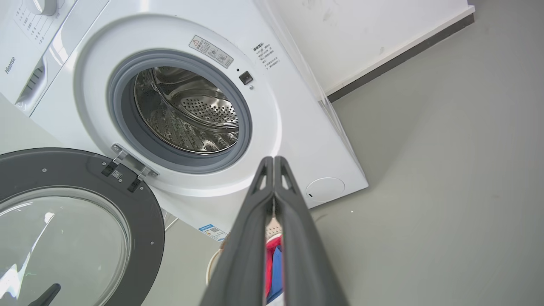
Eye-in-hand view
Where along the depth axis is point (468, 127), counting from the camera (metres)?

Roughly 0.591 m.

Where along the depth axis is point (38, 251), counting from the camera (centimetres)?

Roughly 40.8 cm.

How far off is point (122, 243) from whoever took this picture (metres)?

Roughly 0.521 m.

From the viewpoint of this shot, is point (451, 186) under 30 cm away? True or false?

False.

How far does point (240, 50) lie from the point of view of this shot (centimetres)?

Roughly 39.2 cm.

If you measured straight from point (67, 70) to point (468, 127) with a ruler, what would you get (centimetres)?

Roughly 101.5 cm.

